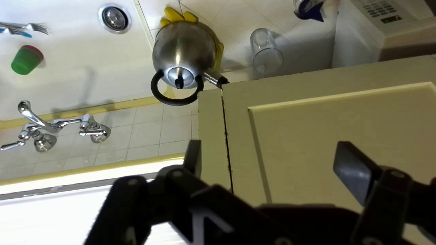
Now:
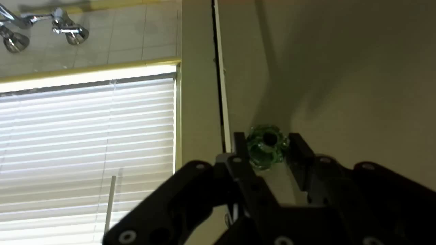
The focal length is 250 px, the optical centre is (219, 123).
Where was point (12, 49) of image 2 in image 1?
[40, 149]
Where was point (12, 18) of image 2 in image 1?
[44, 125]
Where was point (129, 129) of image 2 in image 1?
hidden
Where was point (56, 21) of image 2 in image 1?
[83, 125]
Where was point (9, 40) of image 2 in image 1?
[39, 141]
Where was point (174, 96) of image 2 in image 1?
hidden
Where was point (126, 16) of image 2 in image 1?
[145, 114]
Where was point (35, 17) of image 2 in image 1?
[65, 122]
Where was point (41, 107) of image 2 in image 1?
[60, 207]
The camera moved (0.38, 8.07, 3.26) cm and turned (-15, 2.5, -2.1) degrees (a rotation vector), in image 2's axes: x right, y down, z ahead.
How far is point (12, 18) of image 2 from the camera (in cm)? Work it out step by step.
Same point in image 1: (44, 125)
Lens distortion: small
With the camera's turn undone = (44, 125) rotated by (15, -2.5, 2.1) degrees = (21, 50)
Parallax in y = 50 - 18 = 32 px
Pixels from centre = 50 - 123 = -73 px
Depth = (focal length * move down - pixels from centre * move ahead) / parallax = (250 * 8.07 - (-73) * 3.26) / 32 = (2017.5 - (-237.98)) / 32 = 2255.48 / 32 = 70.5 cm
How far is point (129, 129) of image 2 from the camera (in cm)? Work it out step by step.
Same point in image 1: hidden, so can't triangulate
Depth ≈ 67.1 cm
